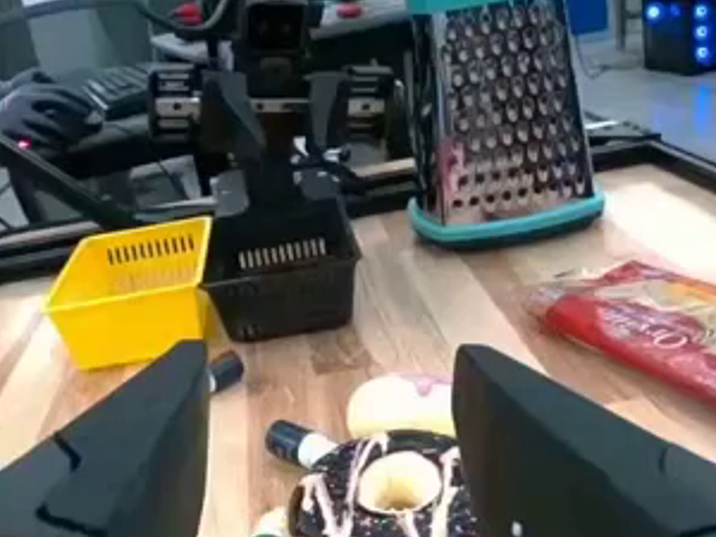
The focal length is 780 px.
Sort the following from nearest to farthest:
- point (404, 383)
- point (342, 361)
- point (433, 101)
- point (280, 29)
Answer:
point (404, 383)
point (342, 361)
point (280, 29)
point (433, 101)

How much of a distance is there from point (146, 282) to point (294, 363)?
0.649 feet

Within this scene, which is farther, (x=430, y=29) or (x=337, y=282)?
(x=430, y=29)

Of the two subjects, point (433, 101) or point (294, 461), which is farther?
point (433, 101)

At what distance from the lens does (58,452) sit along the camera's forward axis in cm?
7.1

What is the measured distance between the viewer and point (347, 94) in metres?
0.582

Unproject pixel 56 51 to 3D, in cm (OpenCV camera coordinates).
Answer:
(-77.1, -55.5, 189.8)

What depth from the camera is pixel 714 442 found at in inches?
15.35

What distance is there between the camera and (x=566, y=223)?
65.2cm

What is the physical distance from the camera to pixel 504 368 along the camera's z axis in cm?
9.7

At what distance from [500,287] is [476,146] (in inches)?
4.77

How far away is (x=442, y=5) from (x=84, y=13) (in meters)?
1.637

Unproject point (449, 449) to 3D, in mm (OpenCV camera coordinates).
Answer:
(34, 70, 310)

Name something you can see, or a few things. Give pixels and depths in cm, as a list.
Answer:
- black basket [285, 275]: 52.5 cm

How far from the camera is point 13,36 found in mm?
1955

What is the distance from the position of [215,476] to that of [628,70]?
5573 millimetres

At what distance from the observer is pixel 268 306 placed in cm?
53.6

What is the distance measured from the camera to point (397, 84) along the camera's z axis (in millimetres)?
603
